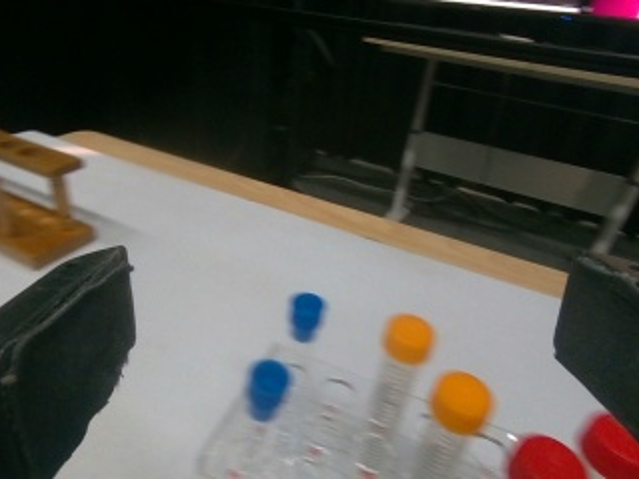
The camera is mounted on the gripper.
how about the red-capped tubes at (544,460), is it farther than 7.3 cm from the camera yes
Tell me the distance from the camera to pixel (248,200). Roughly is fine. about 58 cm
How much distance separates the camera from pixel (150,240)? Roughly is fine. about 43 cm
